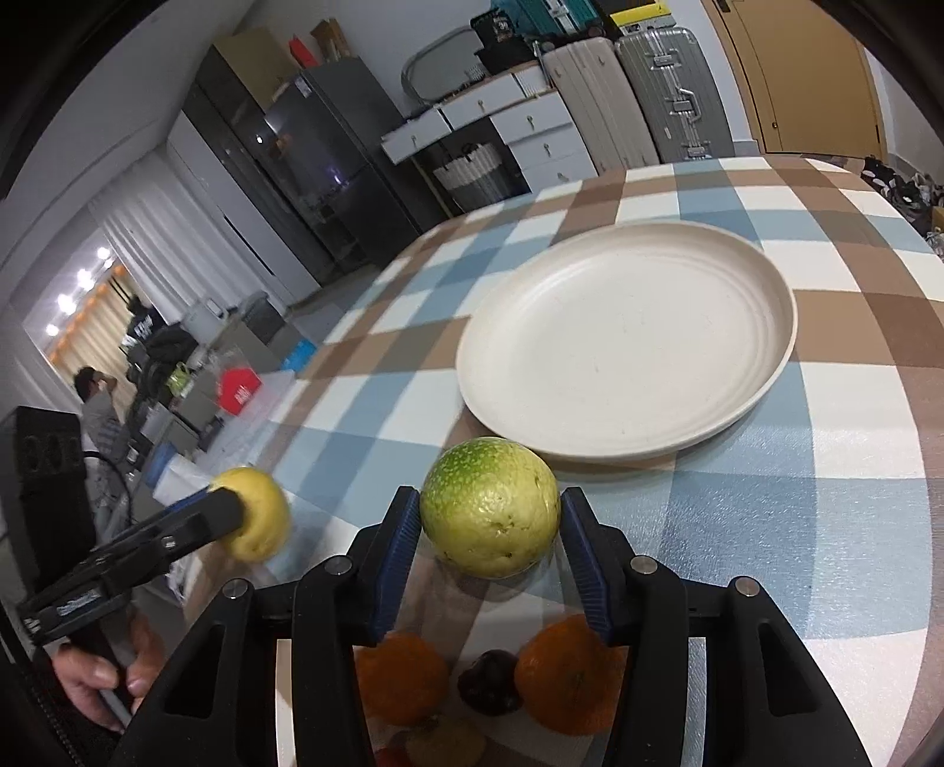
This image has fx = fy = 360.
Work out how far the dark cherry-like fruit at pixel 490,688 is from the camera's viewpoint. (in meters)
Estimated at 0.096 meters.
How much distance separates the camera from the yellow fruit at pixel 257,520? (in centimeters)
13.3 centimeters or so.
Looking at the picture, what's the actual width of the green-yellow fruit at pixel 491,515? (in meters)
About 0.043 meters across.
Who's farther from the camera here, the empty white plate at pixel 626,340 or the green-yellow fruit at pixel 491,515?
Farther: the empty white plate
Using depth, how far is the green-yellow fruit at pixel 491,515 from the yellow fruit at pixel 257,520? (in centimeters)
Straight line: 11.3 centimeters.
